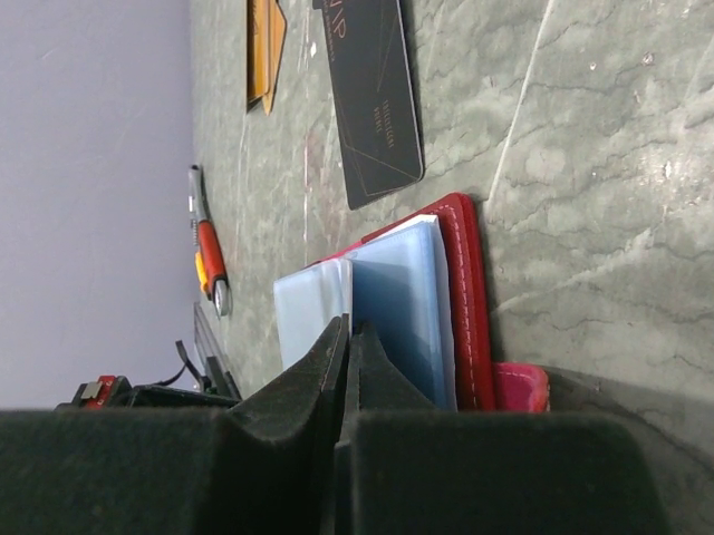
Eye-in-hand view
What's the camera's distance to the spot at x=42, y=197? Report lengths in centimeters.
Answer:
64.7cm
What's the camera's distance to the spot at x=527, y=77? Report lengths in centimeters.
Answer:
9.8cm
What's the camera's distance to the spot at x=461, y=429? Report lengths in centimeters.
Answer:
3.2cm
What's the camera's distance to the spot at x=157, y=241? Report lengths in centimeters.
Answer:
71.7cm
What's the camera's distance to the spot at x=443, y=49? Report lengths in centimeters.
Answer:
12.4cm
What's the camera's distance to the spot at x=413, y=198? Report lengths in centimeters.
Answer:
14.2cm
